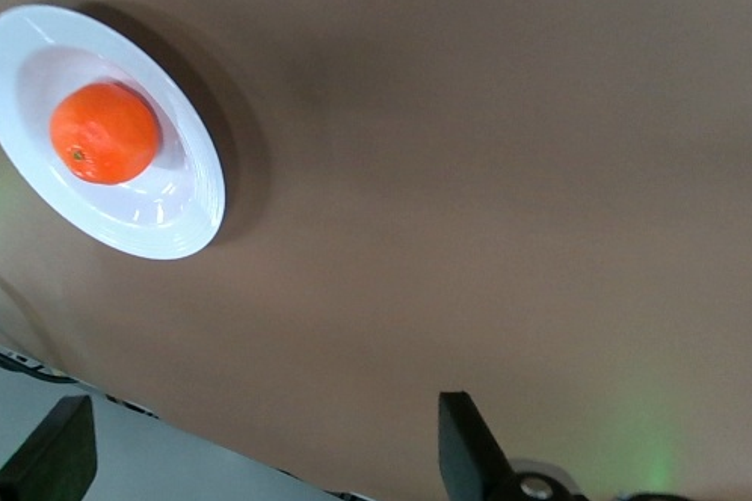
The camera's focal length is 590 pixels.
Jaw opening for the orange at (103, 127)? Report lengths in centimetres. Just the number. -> 7.1
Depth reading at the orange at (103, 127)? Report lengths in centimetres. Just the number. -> 40.0
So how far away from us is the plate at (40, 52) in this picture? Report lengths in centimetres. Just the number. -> 41.7
